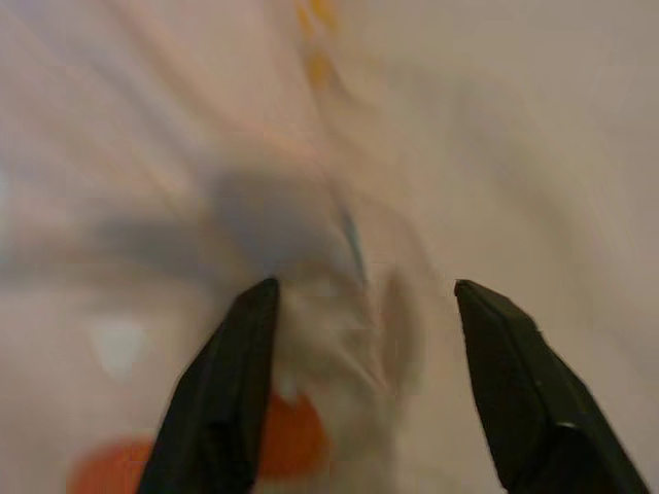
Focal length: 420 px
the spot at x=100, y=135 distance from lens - 99 mm.
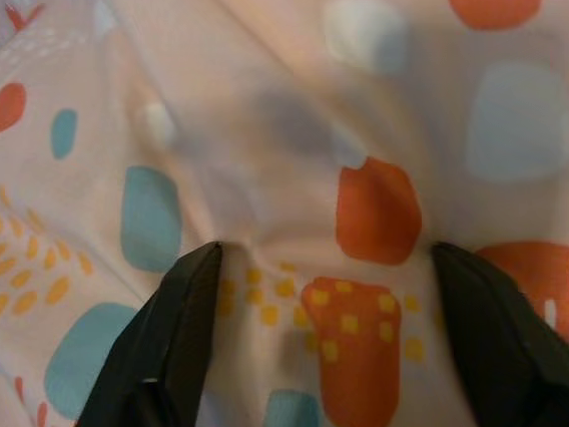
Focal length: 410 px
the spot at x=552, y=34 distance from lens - 85 mm.
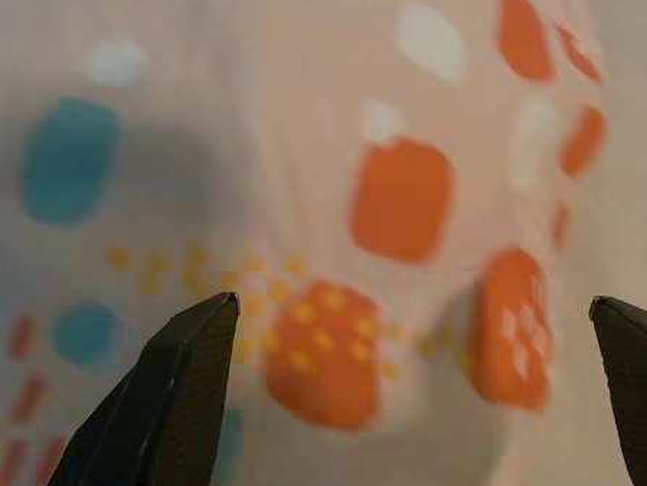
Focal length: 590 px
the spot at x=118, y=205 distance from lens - 114 mm.
